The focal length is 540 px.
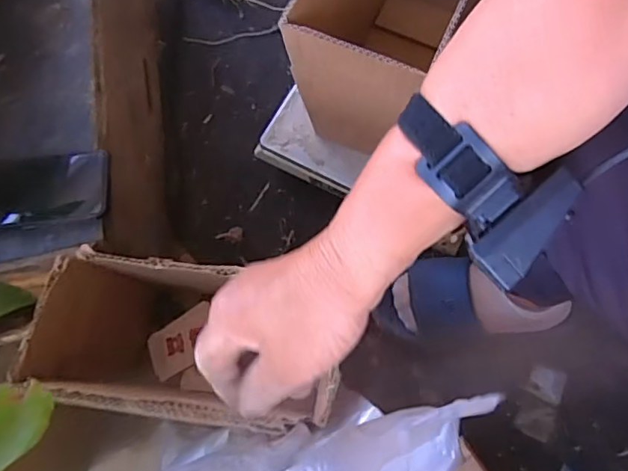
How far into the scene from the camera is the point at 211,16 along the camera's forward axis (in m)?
0.889

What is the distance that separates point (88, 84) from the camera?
0.658 m

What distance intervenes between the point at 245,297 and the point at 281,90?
0.611 m

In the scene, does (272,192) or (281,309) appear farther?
(272,192)

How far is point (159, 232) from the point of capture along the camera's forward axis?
2.577 ft

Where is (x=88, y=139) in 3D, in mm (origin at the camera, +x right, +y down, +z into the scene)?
(-251, -115, 650)

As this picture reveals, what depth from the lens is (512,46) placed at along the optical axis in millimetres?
241

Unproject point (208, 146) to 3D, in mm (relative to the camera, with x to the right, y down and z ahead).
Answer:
(-157, -143, 852)

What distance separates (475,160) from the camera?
0.260 meters

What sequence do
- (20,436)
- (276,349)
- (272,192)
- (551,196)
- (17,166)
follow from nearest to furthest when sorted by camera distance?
(20,436) → (551,196) → (276,349) → (17,166) → (272,192)

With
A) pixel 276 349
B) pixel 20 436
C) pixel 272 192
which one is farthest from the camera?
pixel 272 192

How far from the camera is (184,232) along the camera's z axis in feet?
2.633

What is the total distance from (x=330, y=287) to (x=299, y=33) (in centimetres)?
27.2

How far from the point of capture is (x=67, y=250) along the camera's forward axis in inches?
24.33

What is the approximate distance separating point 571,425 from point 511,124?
56.5cm

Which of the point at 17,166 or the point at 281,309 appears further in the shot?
the point at 17,166

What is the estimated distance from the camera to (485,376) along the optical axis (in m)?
0.719

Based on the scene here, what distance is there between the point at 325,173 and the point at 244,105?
0.230 meters

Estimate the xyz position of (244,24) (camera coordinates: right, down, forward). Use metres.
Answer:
(-0.112, -0.353, 0.880)

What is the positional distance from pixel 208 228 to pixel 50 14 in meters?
0.334

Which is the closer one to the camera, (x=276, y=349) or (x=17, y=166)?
(x=276, y=349)

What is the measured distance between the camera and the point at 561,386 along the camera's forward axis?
0.690 meters

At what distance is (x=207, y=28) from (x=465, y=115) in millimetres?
734
